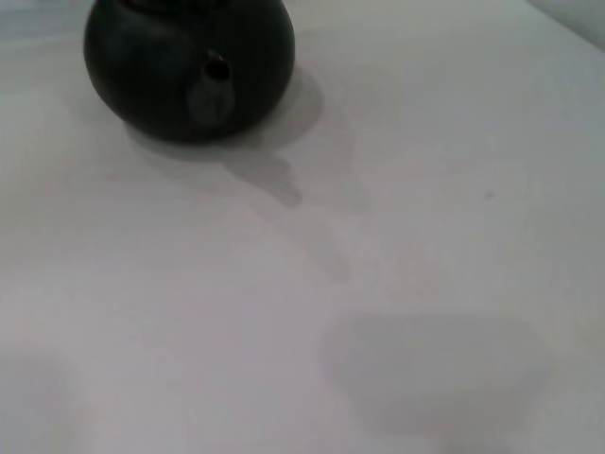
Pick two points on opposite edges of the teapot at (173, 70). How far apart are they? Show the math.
Real size ≈ 12.4 cm
Endpoints: (87, 70), (292, 70)
Size in the image = 292 − 87 = 205 px
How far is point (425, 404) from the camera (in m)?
0.250
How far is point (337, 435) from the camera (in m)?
0.242
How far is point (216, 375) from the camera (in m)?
0.262
